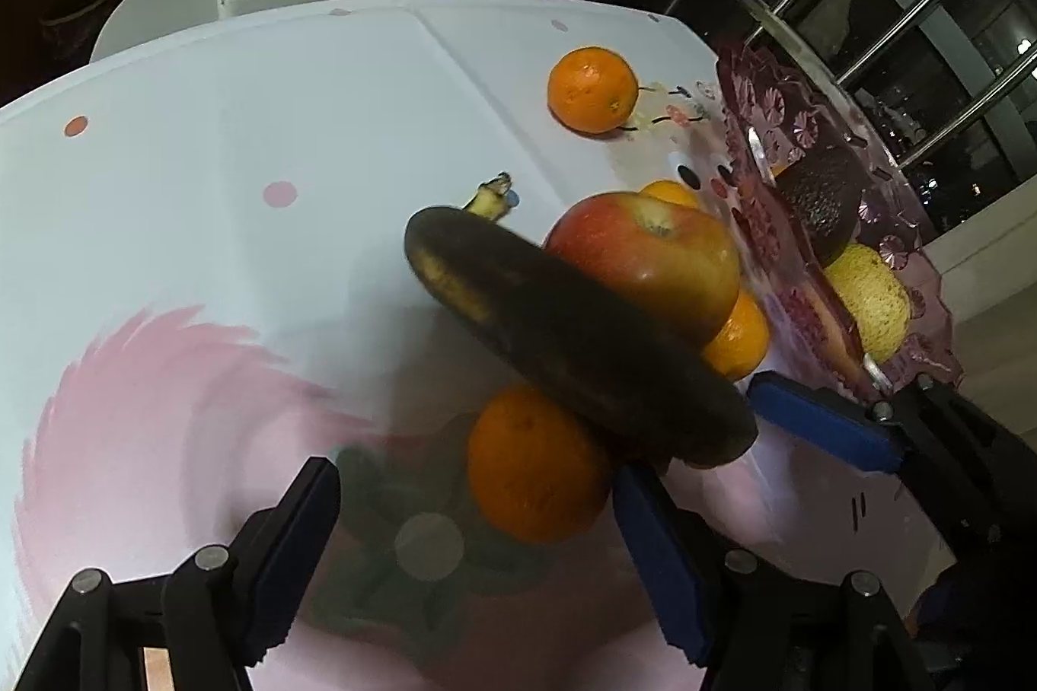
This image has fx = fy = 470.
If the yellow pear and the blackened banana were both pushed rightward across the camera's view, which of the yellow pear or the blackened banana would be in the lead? The yellow pear
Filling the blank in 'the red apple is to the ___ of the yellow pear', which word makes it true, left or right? Left
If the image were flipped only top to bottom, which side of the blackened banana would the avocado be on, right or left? Right
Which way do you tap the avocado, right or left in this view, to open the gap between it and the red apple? Right
